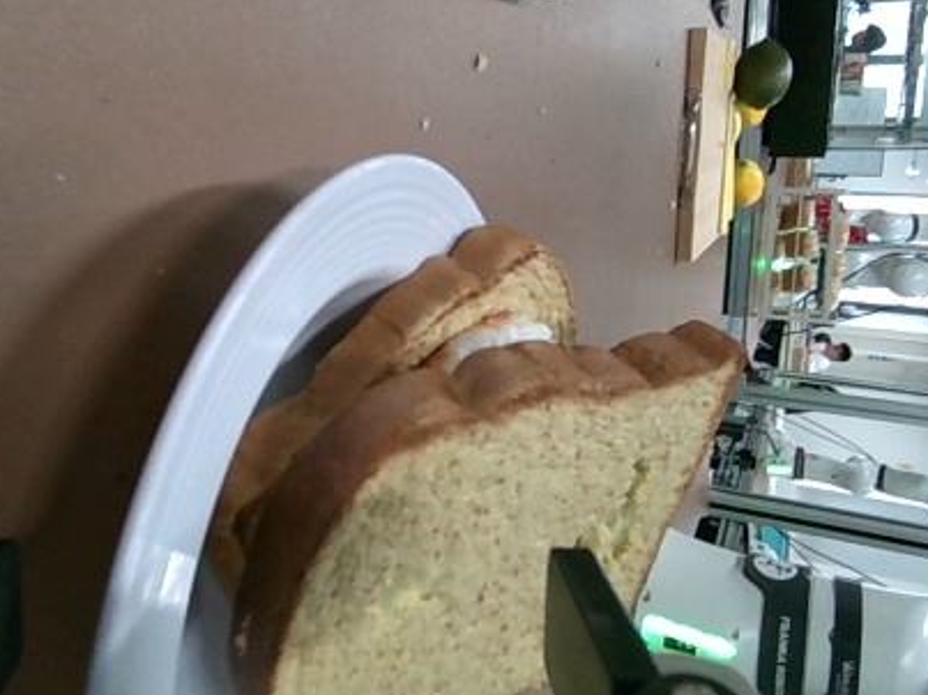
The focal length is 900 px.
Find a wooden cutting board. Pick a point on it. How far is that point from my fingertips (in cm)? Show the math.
Where the fingertips would meet: pixel (285, 598), depth: about 16.4 cm
Wooden cutting board: pixel (710, 146), depth: about 99.1 cm
Forward = object depth - fingertip depth = 99.1 - 16.4 = 82.7 cm
Right of the fingertips: about 42.1 cm
Down from the fingertips: about -19.0 cm
Straight-line distance = sqrt(forward^2 + right^2 + down^2) = sqrt(82.7^2 + 42.1^2 + (-19.0)^2) = 94.7 cm
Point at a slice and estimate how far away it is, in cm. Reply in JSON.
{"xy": [388, 624], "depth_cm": 20.1}
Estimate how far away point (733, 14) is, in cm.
122.0
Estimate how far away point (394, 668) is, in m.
0.210
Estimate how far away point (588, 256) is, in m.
0.566
